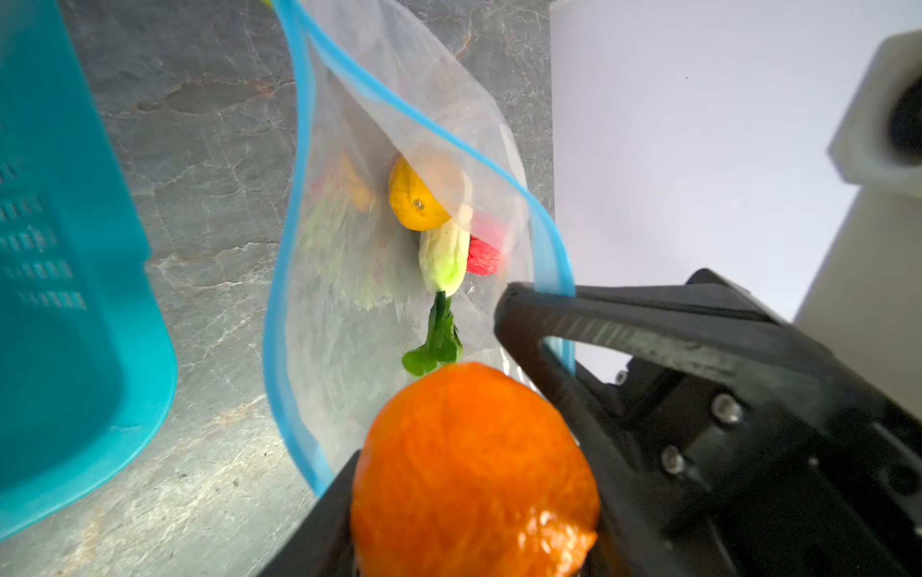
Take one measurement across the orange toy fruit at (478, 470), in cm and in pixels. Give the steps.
Actual size ~ 5.0 cm
Edge pixels: (356, 470), (590, 470)
Apparent size = 590 - 356 = 234 px
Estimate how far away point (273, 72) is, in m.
0.23
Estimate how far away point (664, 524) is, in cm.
9.3
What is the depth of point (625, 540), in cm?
6.3
